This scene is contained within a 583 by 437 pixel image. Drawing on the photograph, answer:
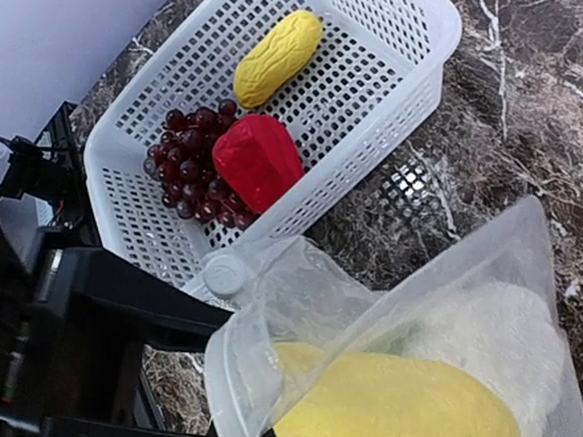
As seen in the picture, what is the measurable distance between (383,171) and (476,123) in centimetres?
9.1

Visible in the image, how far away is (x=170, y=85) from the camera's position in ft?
1.54

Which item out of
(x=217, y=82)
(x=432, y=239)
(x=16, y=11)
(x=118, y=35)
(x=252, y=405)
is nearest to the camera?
(x=252, y=405)

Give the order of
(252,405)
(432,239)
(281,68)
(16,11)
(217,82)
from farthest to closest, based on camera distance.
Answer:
(16,11), (217,82), (281,68), (432,239), (252,405)

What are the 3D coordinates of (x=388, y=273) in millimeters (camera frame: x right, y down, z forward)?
(79, 45, 362)

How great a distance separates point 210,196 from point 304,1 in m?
0.24

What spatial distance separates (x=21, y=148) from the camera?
1.798 ft

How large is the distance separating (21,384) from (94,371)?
33 millimetres

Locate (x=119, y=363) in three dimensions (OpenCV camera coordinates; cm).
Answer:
(-6.8, 6.0, 16.9)

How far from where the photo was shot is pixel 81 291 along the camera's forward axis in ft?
0.46

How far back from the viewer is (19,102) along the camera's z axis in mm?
702

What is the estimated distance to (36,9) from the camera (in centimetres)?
60.3

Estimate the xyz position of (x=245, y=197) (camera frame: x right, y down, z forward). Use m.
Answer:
(-0.041, -0.018, 0.401)

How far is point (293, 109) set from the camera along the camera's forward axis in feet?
1.50

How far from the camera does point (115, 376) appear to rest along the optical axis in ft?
0.54

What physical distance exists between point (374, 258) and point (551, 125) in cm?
18.4

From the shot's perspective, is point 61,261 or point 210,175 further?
point 210,175

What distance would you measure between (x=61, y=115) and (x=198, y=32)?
0.45 metres

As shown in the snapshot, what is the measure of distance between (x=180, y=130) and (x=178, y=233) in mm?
110

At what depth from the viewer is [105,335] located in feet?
0.53

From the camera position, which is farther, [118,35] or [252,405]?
[118,35]

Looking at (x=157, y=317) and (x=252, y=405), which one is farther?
(x=157, y=317)

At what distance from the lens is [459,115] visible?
368mm
